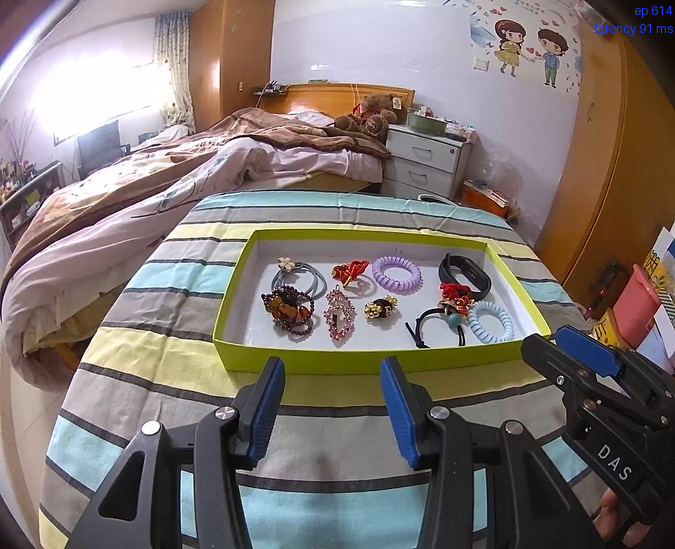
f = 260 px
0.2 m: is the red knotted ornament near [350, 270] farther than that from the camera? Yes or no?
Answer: Yes
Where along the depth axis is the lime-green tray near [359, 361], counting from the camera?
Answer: 0.166 m
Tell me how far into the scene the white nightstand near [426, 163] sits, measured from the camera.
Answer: 1.122 m
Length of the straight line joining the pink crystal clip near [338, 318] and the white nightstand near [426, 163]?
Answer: 1.223 m
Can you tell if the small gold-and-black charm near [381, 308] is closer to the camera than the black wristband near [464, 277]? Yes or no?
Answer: Yes
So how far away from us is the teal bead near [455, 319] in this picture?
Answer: 0.211 m
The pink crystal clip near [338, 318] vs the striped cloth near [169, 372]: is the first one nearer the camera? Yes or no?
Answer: No
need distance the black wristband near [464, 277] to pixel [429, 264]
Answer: 0.045 m
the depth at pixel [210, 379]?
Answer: 0.166 m
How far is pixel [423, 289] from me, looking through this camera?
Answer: 0.253 m
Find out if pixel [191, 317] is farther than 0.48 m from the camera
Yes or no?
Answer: No
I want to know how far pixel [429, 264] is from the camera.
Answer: 0.287 m
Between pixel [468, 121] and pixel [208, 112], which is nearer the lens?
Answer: Pixel [468, 121]
